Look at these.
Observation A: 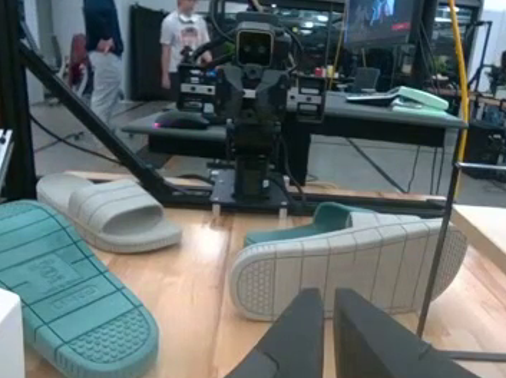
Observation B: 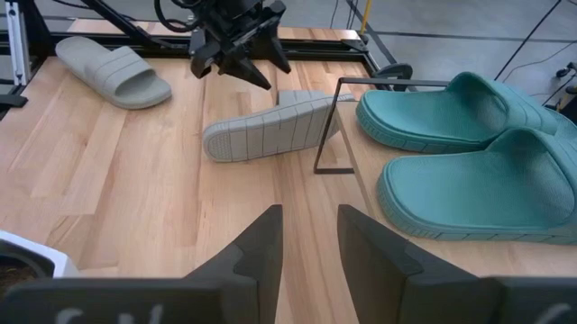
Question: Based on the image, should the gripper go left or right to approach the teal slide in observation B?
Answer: Right

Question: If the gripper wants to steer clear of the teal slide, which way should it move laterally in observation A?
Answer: Right

